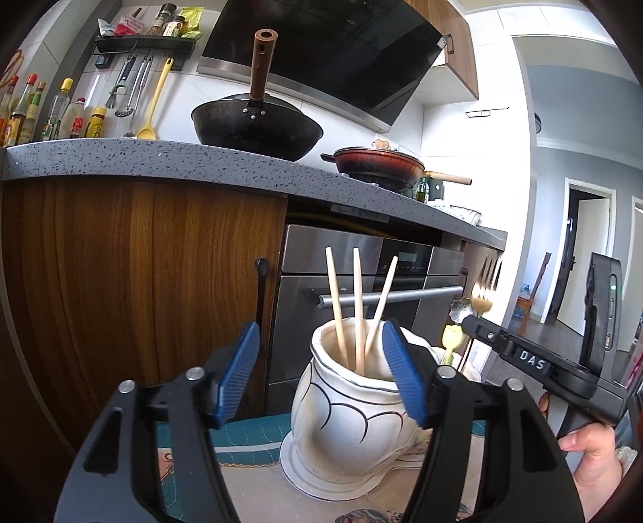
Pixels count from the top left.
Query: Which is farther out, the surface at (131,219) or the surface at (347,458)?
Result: surface at (131,219)
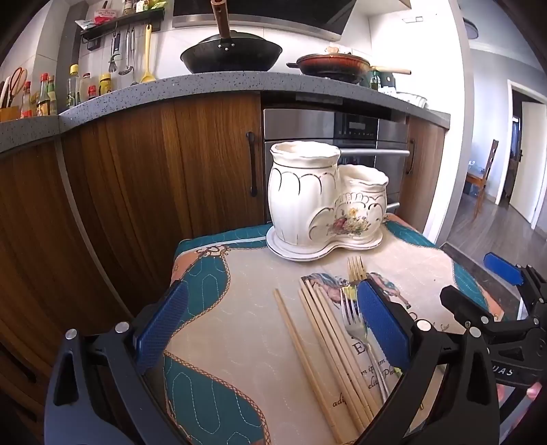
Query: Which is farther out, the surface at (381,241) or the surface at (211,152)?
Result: surface at (211,152)
